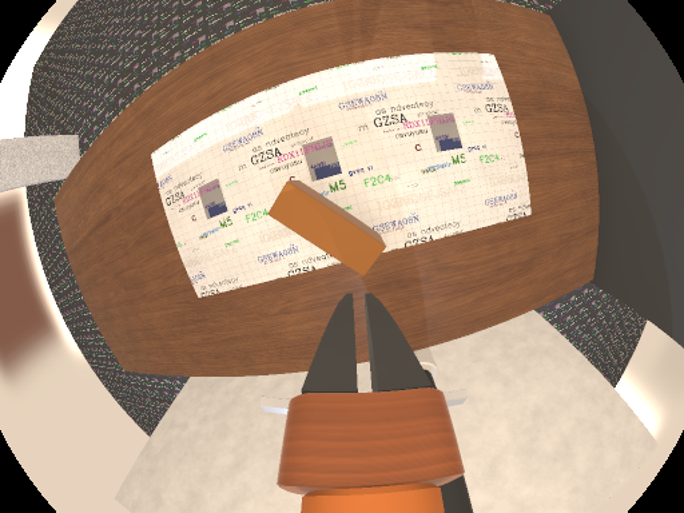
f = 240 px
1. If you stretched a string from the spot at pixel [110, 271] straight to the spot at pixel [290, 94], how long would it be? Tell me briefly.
Roughly 57 centimeters in a straight line.
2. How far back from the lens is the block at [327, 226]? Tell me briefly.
27 centimeters, roughly.
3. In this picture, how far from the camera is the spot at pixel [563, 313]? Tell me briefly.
About 132 centimeters.
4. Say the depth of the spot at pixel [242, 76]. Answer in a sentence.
The depth is 27 centimeters.
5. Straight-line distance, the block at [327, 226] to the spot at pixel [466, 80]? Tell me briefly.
About 31 centimeters.
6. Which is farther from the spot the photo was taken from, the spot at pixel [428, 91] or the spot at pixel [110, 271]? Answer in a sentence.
My answer is the spot at pixel [110, 271].
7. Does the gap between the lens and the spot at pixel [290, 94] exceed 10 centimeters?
yes
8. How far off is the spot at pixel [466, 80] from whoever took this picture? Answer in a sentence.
It's about 26 centimeters away.
